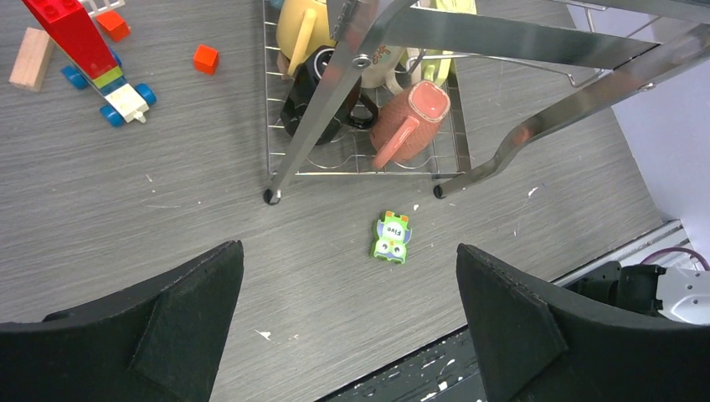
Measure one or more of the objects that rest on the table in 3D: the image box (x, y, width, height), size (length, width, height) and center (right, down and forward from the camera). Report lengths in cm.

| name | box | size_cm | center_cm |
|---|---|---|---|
| orange cube | [193, 44, 26, 31] | [2.9, 2.7, 2.7] | [-20.3, -19.1, 49.6] |

